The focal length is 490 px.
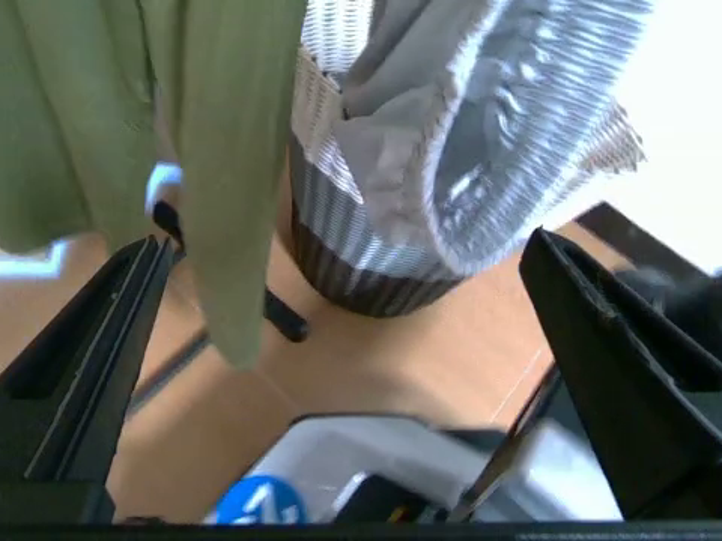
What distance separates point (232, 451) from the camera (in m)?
0.77

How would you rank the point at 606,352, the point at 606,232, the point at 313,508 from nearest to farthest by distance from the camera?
the point at 606,352 → the point at 313,508 → the point at 606,232

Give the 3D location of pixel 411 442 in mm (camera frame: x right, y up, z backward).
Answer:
(62, -214, -619)

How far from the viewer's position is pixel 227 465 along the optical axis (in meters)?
0.76

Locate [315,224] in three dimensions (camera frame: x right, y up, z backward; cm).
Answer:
(-7.1, 7.2, -75.7)

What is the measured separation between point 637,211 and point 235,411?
39.38 inches

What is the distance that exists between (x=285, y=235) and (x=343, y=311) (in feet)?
0.64

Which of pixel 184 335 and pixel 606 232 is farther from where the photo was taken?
pixel 606 232

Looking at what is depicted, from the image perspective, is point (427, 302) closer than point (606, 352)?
No

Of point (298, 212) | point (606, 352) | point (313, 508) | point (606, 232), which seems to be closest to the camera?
point (606, 352)

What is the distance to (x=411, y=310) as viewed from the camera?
93.9 cm

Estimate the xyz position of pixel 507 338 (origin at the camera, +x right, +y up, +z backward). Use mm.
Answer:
(289, -135, -1011)

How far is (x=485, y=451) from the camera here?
63.0 cm

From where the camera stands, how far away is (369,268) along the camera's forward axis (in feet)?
2.48

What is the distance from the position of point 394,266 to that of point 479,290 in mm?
371

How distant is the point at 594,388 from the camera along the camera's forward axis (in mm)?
135

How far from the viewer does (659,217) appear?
1179 millimetres

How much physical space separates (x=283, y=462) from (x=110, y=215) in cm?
35.4

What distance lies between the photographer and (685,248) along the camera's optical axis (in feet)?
3.93

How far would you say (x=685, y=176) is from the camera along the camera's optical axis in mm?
1087

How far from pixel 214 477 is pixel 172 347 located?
22.2cm

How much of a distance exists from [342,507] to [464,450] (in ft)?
0.54

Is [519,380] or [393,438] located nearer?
[393,438]
